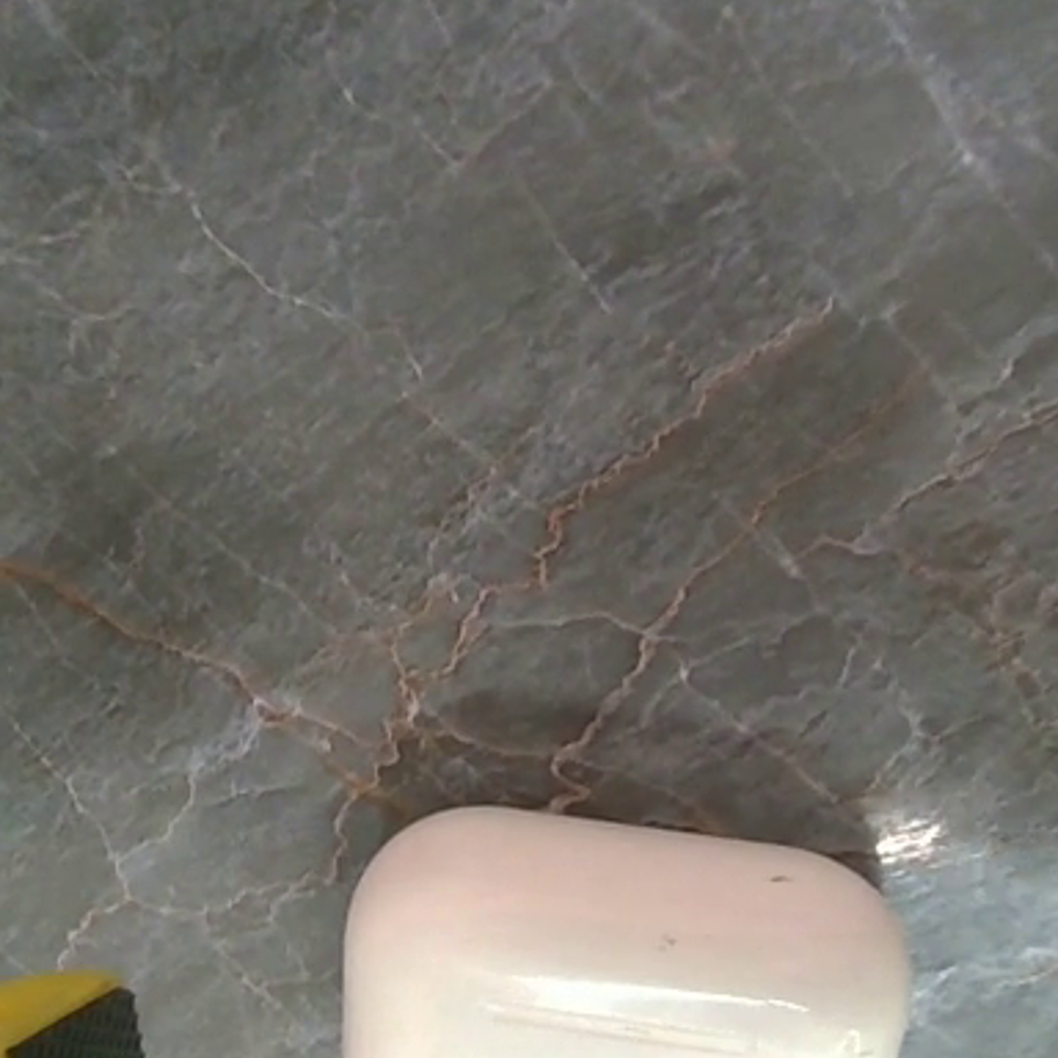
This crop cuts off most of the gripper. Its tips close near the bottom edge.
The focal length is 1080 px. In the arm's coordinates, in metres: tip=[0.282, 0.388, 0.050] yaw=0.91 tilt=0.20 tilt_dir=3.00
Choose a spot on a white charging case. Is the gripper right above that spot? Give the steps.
White charging case: pixel (629, 1018)
Spot straight below the gripper: (663, 929)
Offset right in the picture ≈ -0.003 m
Offset up in the picture ≈ -0.009 m
Picture right, in the arm's axes = (cos(yaw), sin(yaw)) = (cos(0.91), sin(0.91)) = (0.614, 0.790)
Picture up, in the arm's axes = (-sin(yaw), cos(yaw)) = (-0.790, 0.614)
Move = offset right × picture right + offset up × picture up = -0.003 × (0.614, 0.790) + (-0.009) × (-0.790, 0.614) = (0.005, -0.008) m
Target = tip + move = (0.282, 0.388) + (0.005, -0.008) = (0.287, 0.380) m
Distance to move = √(0.005² + (-0.008)²) = 0.009 m
Lined up (within 0.02 m)? 0.009 < 0.02, so yes
